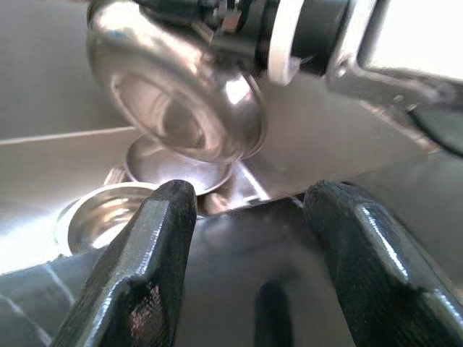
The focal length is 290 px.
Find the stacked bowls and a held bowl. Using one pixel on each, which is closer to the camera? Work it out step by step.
Stacked bowls: at (108, 213), depth ≈ 39.3 cm
Held bowl: at (181, 108), depth ≈ 21.7 cm
Compare the depths: 21.7 < 39.3
Closer to the camera: held bowl
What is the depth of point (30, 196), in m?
0.401
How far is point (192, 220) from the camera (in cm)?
10.1
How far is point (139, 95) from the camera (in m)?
0.227
